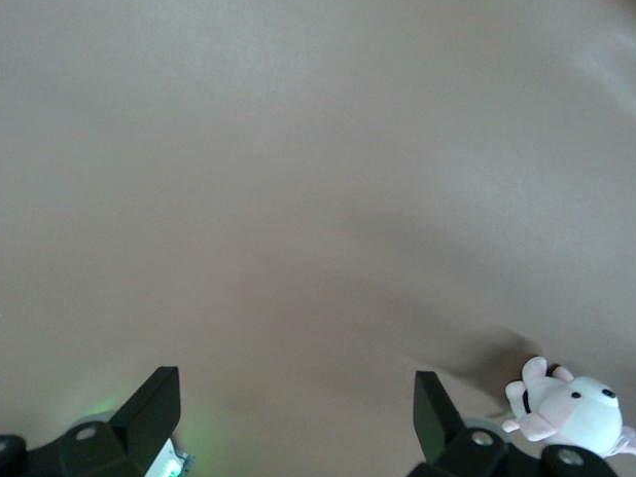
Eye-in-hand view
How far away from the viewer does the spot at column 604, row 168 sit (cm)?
about 55.7 cm
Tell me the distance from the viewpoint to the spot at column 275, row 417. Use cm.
about 68.1 cm
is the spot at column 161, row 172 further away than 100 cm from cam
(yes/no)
no
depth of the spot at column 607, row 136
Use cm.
about 54.5 cm
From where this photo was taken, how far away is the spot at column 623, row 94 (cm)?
about 53.0 cm
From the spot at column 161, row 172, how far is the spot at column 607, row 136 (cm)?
about 62.5 cm
